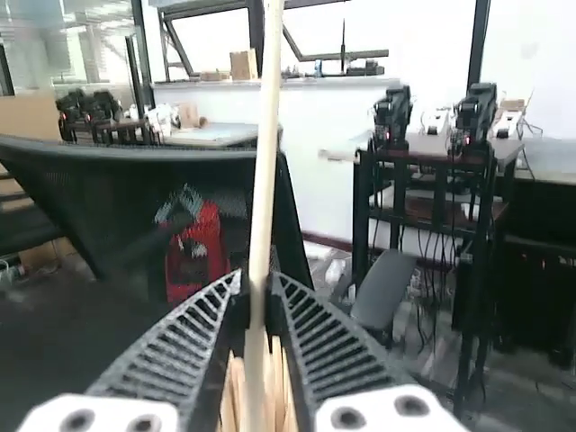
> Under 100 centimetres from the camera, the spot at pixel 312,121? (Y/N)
N
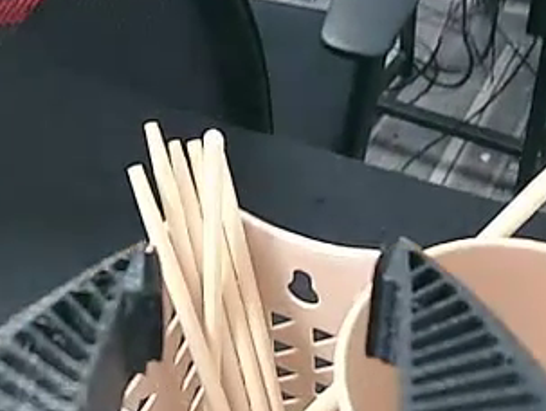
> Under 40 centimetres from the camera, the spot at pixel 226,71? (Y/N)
N
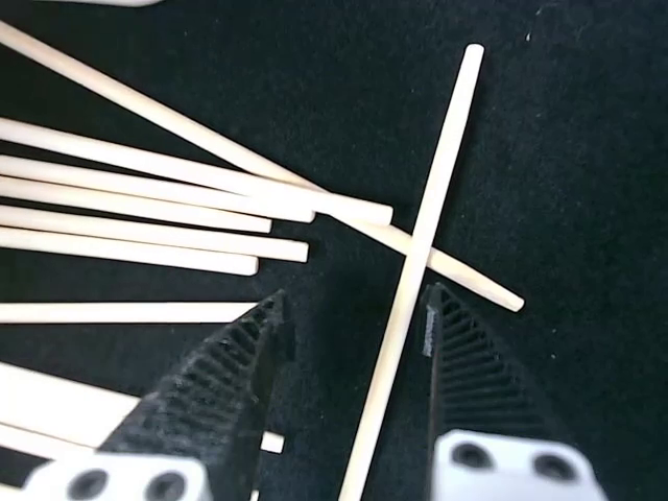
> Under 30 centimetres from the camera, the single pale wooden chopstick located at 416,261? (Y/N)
Y
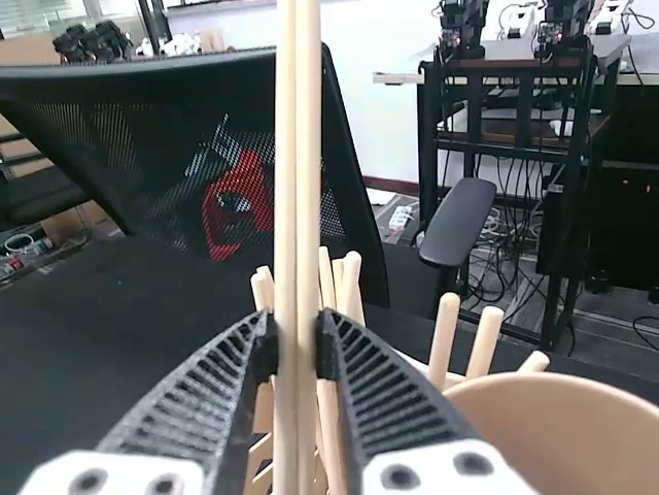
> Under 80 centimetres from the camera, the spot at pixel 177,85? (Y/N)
Y
